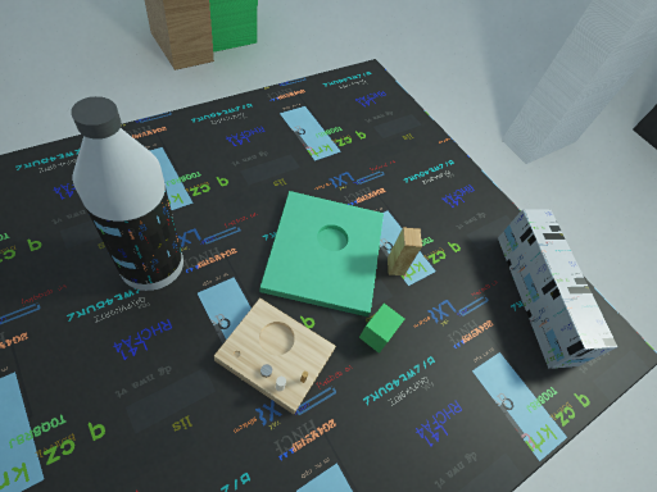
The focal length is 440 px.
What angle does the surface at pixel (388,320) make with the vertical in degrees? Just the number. 90
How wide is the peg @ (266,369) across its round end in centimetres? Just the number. 1.1
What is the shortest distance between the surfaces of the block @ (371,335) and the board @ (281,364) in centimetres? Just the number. 3.3
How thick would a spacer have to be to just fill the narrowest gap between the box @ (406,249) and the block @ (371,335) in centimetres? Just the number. 5.8
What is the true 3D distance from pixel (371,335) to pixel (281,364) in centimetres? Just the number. 9.7
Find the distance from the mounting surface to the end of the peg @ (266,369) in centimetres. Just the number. 0.6
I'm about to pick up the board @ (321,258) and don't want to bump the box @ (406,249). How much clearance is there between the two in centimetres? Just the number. 1.4
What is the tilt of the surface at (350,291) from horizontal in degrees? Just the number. 0
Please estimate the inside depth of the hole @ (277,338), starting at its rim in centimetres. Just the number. 0.7
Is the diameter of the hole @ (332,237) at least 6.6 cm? No.
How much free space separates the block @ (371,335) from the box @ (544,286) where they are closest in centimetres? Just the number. 16.9
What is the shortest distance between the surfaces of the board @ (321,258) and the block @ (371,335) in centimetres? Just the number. 0.6
